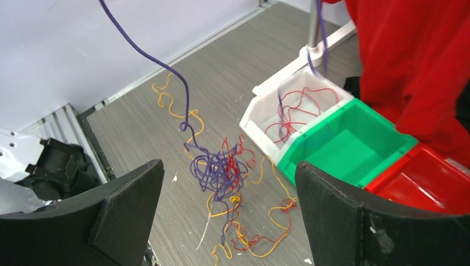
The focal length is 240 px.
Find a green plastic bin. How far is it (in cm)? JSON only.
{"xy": [353, 145], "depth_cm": 45.8}
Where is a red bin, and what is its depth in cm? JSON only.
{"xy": [423, 182], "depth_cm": 38.4}
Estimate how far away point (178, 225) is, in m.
0.429
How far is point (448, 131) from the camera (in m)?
0.404
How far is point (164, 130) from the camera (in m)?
0.560
